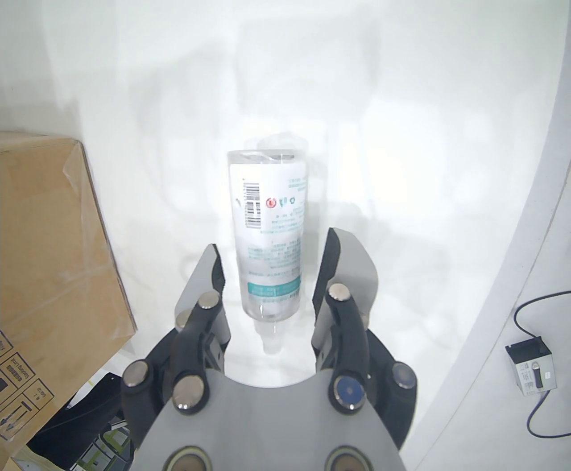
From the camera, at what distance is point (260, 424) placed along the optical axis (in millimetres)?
56

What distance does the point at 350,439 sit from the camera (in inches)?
2.10

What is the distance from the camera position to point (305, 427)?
0.055m

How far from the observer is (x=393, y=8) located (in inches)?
4.36

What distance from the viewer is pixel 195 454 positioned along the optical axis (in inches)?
1.95

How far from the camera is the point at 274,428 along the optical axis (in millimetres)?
55

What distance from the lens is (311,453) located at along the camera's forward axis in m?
0.051

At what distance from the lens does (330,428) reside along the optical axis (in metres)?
0.055

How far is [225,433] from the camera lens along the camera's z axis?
0.054 meters
